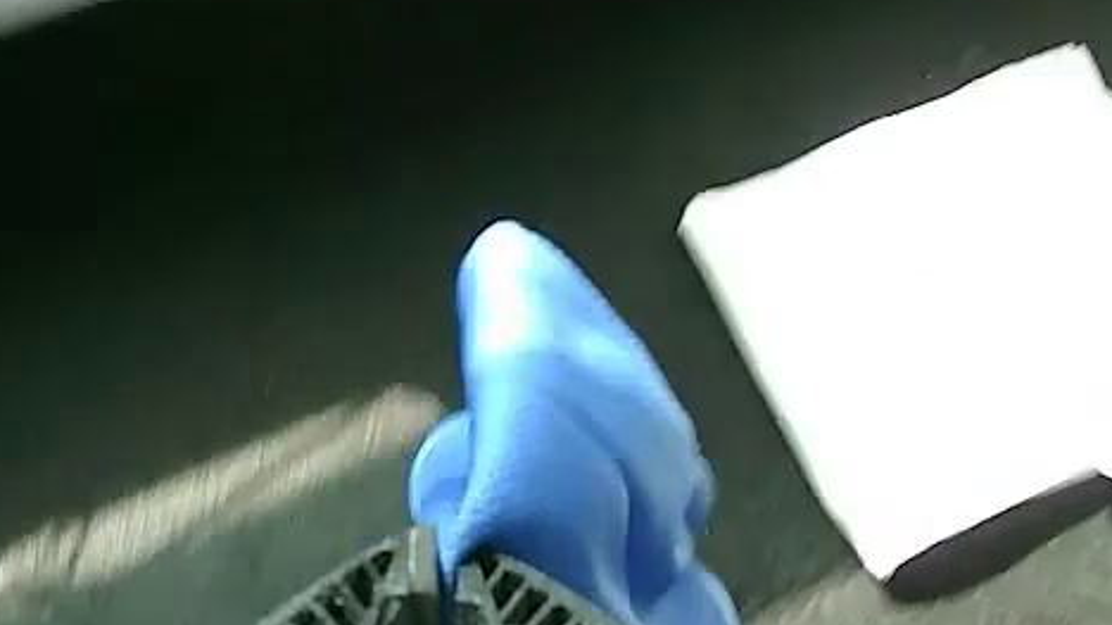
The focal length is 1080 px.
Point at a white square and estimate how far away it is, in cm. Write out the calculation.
Position in the image: (970, 305)
Endpoints: (888, 116), (1085, 511)
Span in the image = √((1085 - 888)² + (511 - 116)²) = 441 px
Actual span ≈ 17.7 cm
Distance = focal length × actual span / span in the image = 1080 × 17.7 / 441 = 43.3 cm
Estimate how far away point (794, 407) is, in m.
0.388
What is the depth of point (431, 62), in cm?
45.3
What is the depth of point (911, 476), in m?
0.376
